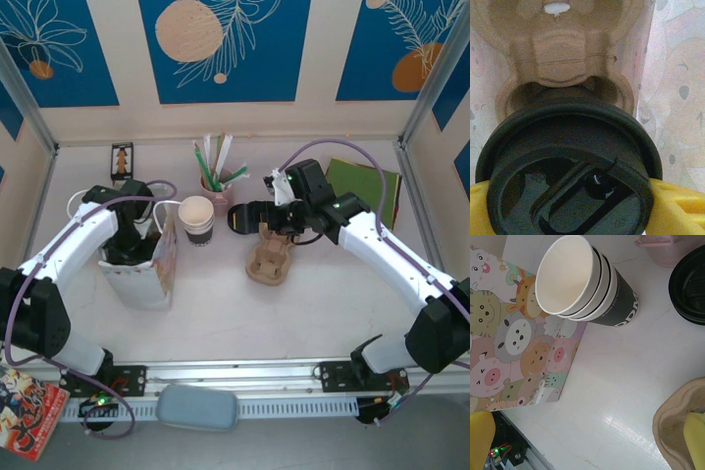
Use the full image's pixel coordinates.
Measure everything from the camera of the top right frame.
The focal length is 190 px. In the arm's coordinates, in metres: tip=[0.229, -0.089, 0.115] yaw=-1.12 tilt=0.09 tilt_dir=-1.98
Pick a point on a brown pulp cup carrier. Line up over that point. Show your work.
Brown pulp cup carrier: pixel (557, 53)
Going straight down, the gripper lands at: (569, 188)
Gap right in the image ≈ -0.004 m
Gap up in the image ≈ 0.052 m
Image right, in the arm's axes = (cos(yaw), sin(yaw)) = (cos(-1.12), sin(-1.12)) = (0.436, -0.900)
Image up, in the arm's axes = (-sin(yaw), cos(yaw)) = (0.900, 0.436)
Move = gap right × image right + gap up × image up = -0.004 × (0.436, -0.900) + 0.052 × (0.900, 0.436) = (0.045, 0.026) m
New position = tip + move = (0.229, -0.089) + (0.045, 0.026) = (0.274, -0.063) m
Distance to move = √(0.045² + 0.026²) = 0.052 m
Lined up to begin with (within 0.02 m)? 0.052 ≥ 0.02, so no
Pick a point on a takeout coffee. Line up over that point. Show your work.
Takeout coffee: pixel (569, 167)
Going straight down, the gripper lands at: (569, 188)
Gap right in the image ≈ -0.001 m
Gap up in the image ≈ 0.024 m
Image right, in the arm's axes = (cos(yaw), sin(yaw)) = (cos(-1.12), sin(-1.12)) = (0.436, -0.900)
Image up, in the arm's axes = (-sin(yaw), cos(yaw)) = (0.900, 0.436)
Move = gap right × image right + gap up × image up = -0.001 × (0.436, -0.900) + 0.024 × (0.900, 0.436) = (0.021, 0.011) m
New position = tip + move = (0.229, -0.089) + (0.021, 0.011) = (0.250, -0.078) m
Distance to move = √(0.021² + 0.011²) = 0.024 m
Lined up to begin with (within 0.02 m)? 0.024 ≥ 0.02, so no
